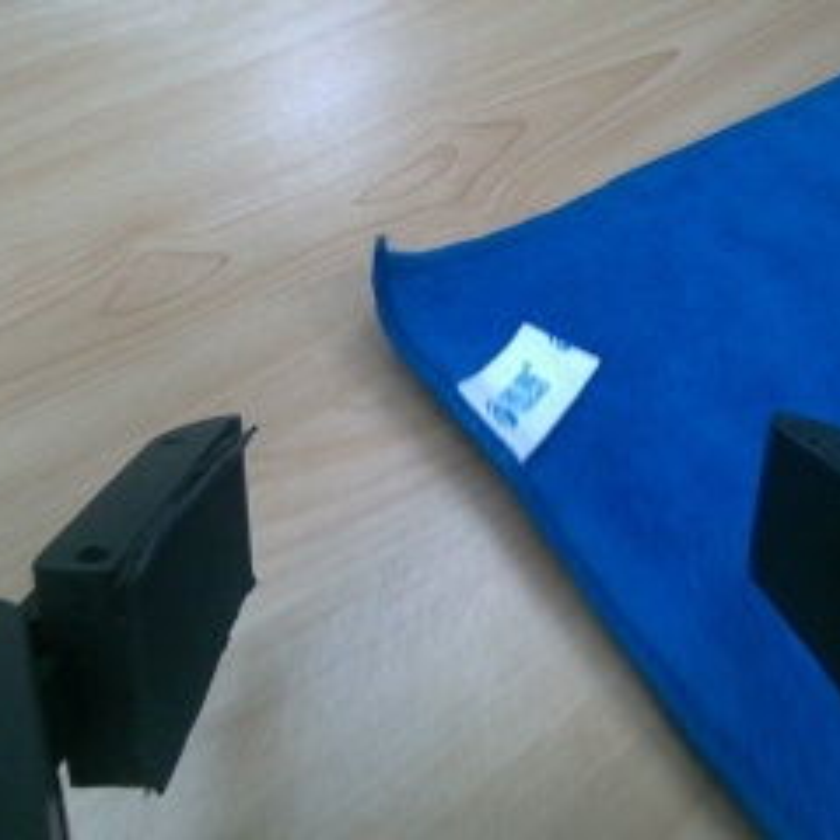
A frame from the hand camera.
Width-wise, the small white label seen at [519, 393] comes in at 1.9cm.
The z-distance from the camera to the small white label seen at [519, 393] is 17.0cm.
